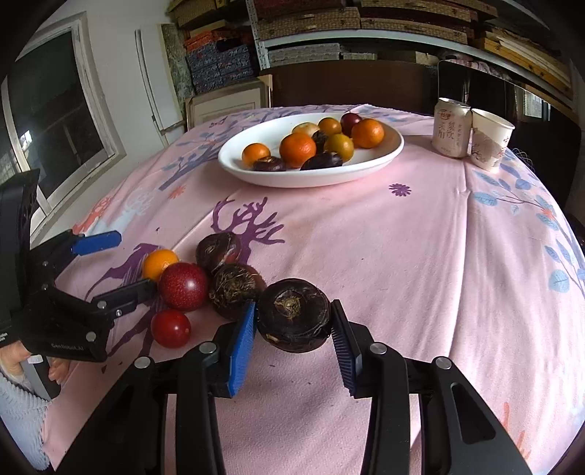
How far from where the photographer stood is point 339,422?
0.09 m

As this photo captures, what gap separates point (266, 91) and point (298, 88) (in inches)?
6.71

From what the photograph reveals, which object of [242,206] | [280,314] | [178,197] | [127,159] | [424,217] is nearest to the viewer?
[280,314]

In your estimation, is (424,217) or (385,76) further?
(385,76)

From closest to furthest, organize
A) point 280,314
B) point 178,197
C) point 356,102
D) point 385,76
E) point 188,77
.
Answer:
point 280,314
point 178,197
point 385,76
point 356,102
point 188,77

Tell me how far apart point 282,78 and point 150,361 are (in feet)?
4.33

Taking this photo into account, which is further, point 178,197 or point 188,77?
point 188,77

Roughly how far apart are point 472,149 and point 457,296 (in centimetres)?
26.9

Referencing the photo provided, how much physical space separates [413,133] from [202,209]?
0.38 meters

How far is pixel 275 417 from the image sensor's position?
99mm

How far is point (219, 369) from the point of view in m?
0.07

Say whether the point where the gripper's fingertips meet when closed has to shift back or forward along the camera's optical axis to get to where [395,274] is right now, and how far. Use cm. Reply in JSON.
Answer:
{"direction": "forward", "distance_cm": 2.4}

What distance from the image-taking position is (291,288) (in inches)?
4.76

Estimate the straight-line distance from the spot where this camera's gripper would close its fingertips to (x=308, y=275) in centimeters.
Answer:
4.3

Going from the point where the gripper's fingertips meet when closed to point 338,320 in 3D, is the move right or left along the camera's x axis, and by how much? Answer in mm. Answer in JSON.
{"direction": "right", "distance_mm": 19}

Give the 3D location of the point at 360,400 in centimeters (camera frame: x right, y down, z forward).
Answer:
(3.6, 8.2, 9.9)

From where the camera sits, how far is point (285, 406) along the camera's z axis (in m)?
0.10

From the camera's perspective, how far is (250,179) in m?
0.23

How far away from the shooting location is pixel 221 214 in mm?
239

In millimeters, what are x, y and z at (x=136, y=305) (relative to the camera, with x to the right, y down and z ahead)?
(-114, 40, 129)

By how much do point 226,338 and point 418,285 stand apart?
13.1 cm

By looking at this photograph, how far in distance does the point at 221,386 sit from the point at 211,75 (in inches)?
66.76

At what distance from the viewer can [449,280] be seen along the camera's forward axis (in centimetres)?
13.8

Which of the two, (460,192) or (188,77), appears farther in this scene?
(188,77)

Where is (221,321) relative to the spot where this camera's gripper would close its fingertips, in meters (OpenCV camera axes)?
(-0.053, 0.015, 0.020)

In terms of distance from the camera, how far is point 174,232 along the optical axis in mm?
232

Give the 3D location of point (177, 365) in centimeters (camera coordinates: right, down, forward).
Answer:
(-4.3, 4.3, 6.7)
